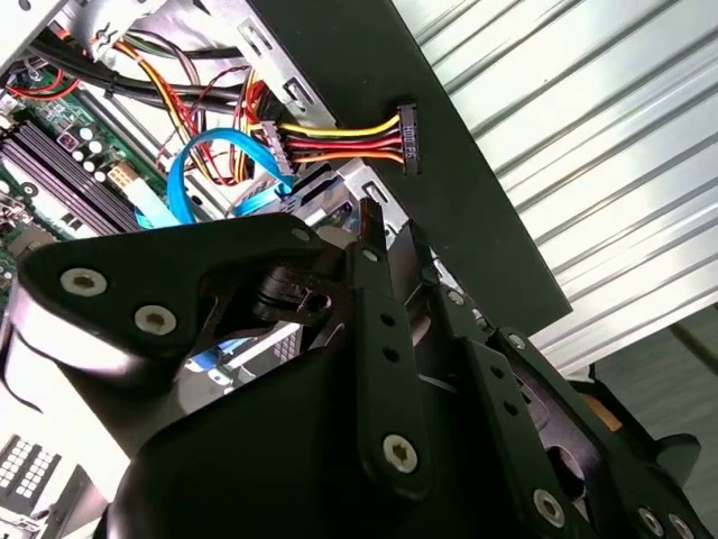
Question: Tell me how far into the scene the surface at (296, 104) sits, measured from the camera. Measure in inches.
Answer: Roughly 6.1 inches.

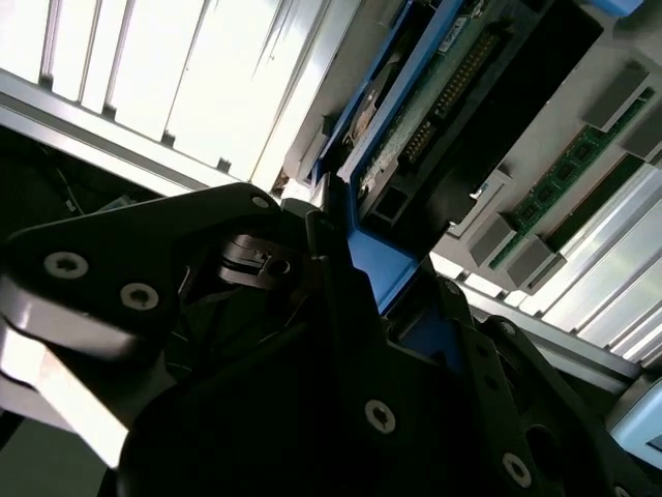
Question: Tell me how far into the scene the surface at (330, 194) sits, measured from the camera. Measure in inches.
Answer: Roughly 5.7 inches.

